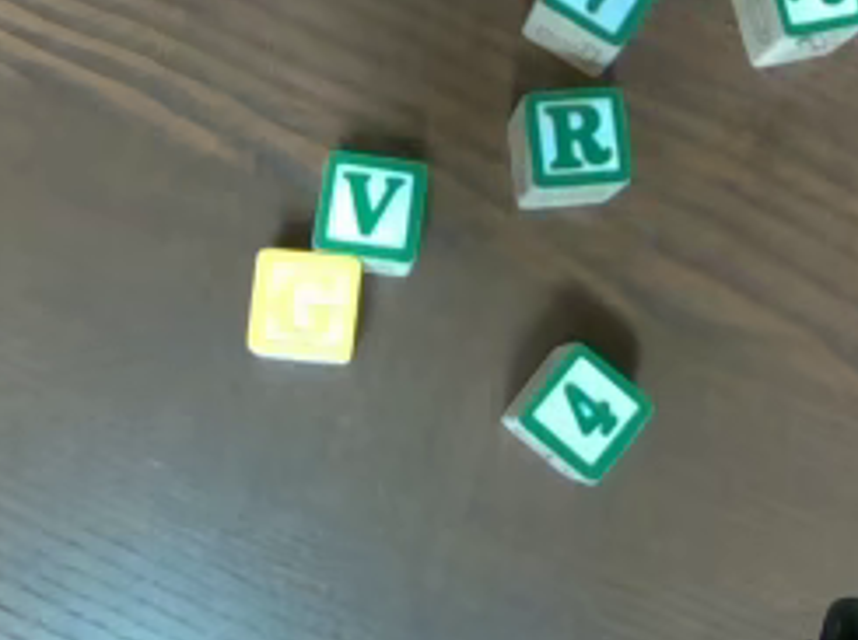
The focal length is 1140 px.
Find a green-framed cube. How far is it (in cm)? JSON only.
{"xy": [576, 417], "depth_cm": 32.9}
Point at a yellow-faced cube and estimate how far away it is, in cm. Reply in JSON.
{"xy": [302, 281], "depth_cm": 33.0}
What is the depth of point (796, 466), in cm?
36.0
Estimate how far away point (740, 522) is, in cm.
35.6
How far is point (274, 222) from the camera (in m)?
0.362
